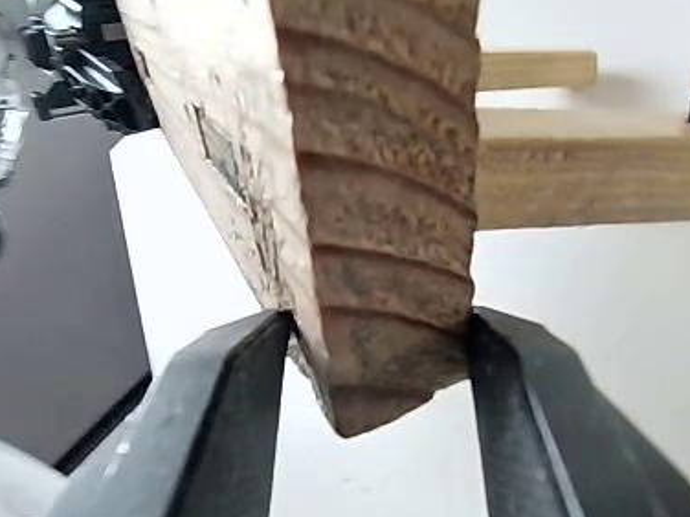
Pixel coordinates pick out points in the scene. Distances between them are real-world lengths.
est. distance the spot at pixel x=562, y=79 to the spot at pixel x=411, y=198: 259 mm
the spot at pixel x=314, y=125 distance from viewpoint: 75 mm
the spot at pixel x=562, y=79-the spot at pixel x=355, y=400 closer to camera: the spot at pixel x=355, y=400
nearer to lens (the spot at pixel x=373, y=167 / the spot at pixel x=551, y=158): the spot at pixel x=373, y=167
